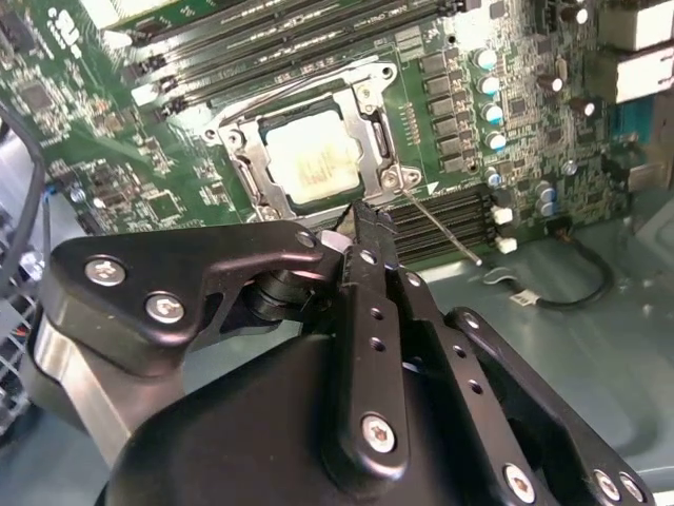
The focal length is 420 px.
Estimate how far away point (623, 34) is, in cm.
17.2
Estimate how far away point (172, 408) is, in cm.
6.0
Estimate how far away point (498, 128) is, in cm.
21.2
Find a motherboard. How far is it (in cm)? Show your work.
Location: (176, 113)
Endpoints: (33, 131), (650, 131)
Span in the image = 650 - 33 = 617 px
Actual span: about 31.1 cm
Depth = focal length * actual span / span in the image = 420 * 31.1 / 617 = 21.2 cm
